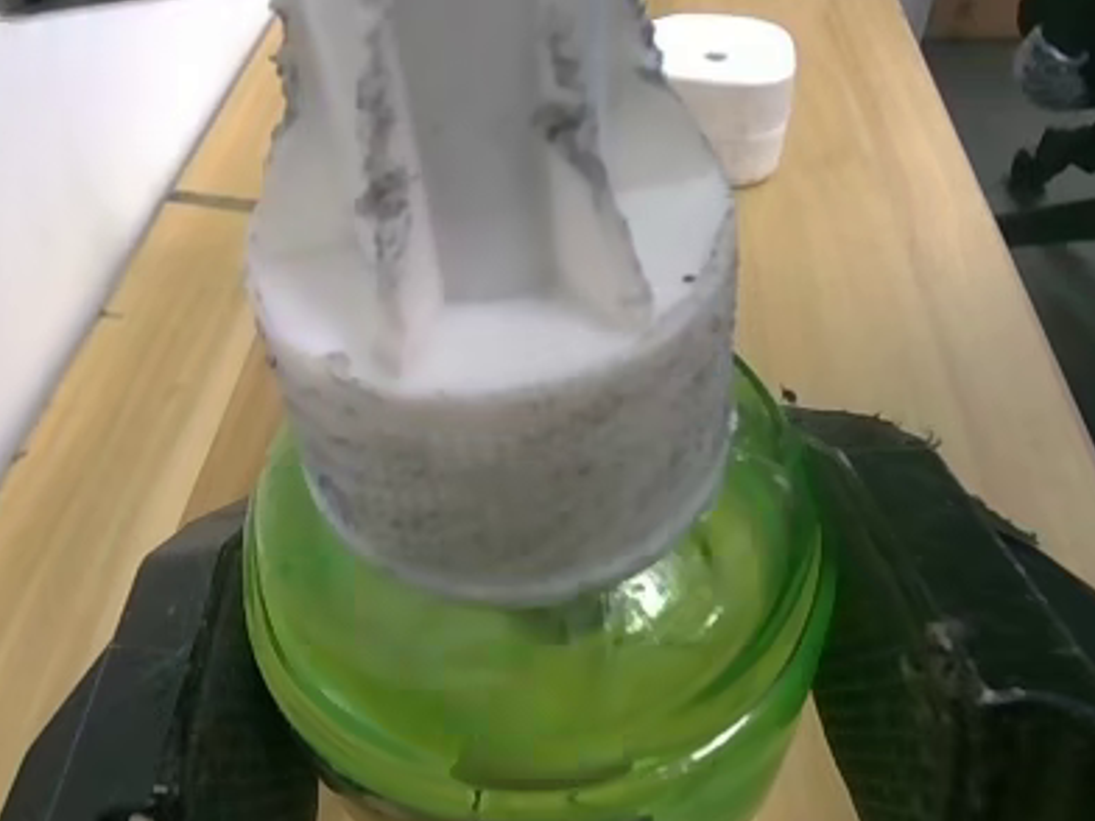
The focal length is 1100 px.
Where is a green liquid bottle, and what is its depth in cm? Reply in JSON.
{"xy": [532, 691], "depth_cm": 6.6}
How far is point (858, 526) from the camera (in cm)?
7.2
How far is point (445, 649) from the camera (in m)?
0.066
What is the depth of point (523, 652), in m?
0.065
